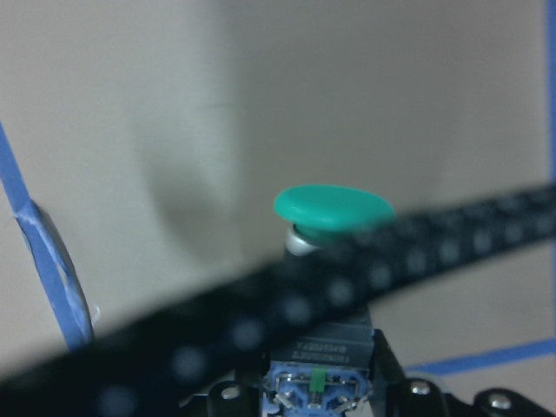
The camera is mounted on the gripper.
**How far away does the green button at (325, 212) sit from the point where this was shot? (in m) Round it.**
0.14

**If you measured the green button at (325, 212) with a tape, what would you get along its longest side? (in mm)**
43

